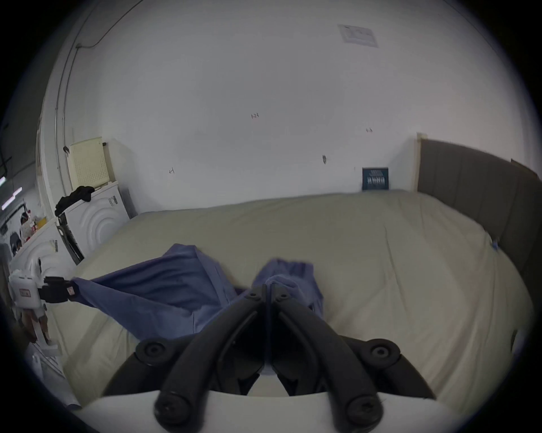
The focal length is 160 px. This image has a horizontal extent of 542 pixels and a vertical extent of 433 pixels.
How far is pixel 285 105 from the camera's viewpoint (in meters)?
0.695

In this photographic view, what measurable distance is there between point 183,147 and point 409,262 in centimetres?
119.2

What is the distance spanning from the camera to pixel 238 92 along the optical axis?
68.4 cm

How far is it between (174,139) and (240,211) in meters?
0.676

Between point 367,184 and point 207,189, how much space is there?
976 millimetres

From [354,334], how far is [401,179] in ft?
3.182

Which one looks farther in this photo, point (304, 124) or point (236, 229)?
point (304, 124)

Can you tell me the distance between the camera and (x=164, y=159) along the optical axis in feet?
2.969

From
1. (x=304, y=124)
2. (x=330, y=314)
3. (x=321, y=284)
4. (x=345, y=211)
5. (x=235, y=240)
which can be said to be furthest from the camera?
(x=304, y=124)

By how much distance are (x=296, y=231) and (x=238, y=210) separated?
1.199ft

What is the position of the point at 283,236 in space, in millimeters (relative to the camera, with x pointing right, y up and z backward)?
(40, -61, -507)

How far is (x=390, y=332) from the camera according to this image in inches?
6.79

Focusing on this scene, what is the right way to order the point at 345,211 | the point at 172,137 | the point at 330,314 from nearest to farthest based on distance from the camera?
the point at 330,314
the point at 345,211
the point at 172,137

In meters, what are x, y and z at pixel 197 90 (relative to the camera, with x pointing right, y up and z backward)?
(-0.430, 0.742, -0.685)

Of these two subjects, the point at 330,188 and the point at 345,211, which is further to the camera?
the point at 330,188

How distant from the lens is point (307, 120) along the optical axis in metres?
0.718

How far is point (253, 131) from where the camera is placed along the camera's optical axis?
779 mm

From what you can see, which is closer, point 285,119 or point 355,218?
point 355,218

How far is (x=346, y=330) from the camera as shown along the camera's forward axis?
207 millimetres

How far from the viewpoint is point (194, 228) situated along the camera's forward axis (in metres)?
0.663

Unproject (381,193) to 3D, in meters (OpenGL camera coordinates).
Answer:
(0.585, 0.125, -0.714)

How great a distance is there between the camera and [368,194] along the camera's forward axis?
28.81 inches

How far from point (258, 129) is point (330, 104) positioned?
0.407m
